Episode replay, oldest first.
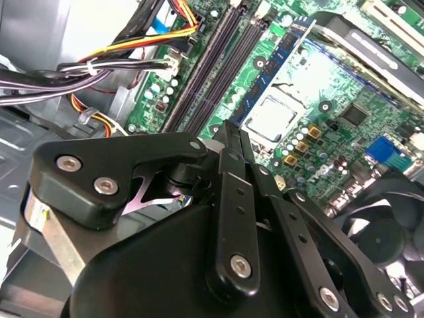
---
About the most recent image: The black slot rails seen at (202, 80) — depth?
Close to 235 millimeters.
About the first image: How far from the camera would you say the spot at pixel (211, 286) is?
The camera is 63 millimeters from the spot at pixel (211, 286).
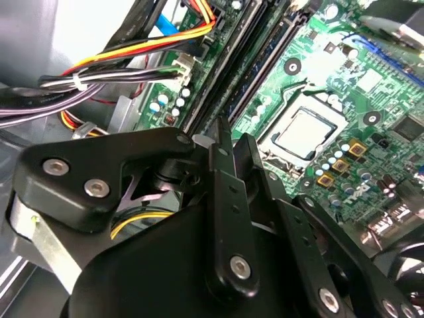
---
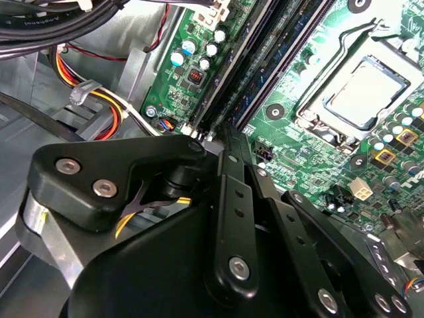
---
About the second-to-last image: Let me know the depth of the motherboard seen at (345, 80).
I'd estimate 184 millimeters.
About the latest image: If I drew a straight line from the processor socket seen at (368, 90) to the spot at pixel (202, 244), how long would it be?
About 145 millimeters, straight-line.
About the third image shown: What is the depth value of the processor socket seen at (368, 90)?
I'd say 159 millimeters.
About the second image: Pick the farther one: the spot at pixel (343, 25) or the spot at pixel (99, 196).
I'd go with the spot at pixel (343, 25).
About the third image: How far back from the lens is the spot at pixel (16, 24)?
99 millimeters.
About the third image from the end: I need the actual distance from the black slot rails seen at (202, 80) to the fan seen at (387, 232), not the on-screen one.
Best guess: 193 millimeters.
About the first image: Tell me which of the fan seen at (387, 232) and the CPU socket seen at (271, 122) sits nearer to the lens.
It's the fan.
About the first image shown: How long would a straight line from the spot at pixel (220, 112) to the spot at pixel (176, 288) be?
Close to 210 millimeters.
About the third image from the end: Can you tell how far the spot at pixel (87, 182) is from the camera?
Maybe 72 millimeters.
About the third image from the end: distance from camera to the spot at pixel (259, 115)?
I'd estimate 249 millimeters.
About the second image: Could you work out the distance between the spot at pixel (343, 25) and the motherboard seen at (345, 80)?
~37 millimeters
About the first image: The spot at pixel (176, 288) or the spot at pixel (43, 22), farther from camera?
I think the spot at pixel (43, 22).
